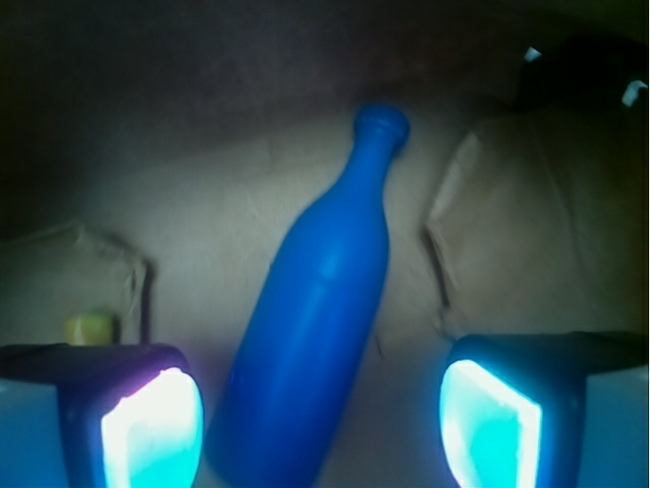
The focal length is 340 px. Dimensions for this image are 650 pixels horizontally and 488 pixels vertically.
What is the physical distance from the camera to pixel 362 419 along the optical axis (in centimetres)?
9.7

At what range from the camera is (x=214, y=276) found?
10.5 cm

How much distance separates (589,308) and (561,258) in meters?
0.02

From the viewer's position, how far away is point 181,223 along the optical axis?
4.25 inches

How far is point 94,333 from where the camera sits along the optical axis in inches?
3.88

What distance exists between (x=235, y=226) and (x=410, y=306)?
0.06 metres

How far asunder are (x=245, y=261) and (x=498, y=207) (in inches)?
3.19

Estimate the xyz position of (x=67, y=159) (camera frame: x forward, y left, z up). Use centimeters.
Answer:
(10.9, 8.3, 3.1)

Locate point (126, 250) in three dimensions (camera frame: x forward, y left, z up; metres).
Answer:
(0.104, 0.058, -0.001)

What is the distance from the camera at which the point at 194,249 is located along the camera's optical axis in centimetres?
10.6

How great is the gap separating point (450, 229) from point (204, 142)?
8.6cm

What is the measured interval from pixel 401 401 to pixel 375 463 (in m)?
0.02

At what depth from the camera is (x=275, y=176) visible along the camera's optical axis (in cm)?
11.4

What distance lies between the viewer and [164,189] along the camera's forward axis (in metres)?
0.11

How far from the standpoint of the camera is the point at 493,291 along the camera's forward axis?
0.10m

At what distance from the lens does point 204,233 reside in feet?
0.35

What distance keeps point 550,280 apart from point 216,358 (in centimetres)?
10.4

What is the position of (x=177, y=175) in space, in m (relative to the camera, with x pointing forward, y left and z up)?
(0.111, 0.044, 0.025)
